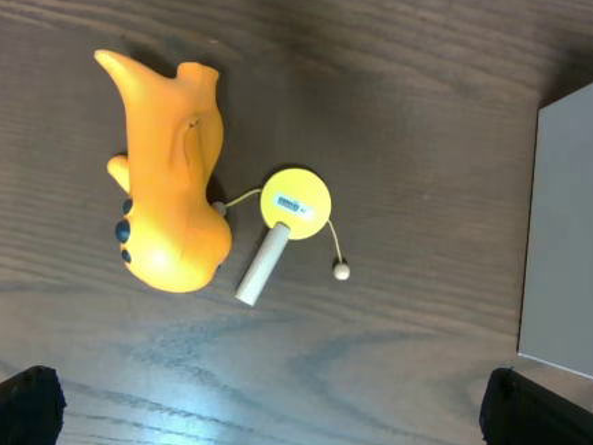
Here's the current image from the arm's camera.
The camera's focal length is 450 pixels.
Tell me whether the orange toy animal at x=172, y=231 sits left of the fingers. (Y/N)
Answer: Y
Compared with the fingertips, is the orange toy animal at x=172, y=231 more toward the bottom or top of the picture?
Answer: Top.
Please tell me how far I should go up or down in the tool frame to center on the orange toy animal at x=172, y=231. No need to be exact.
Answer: 4 cm down.
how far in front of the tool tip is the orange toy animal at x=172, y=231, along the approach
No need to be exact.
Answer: Approx. 16 cm.
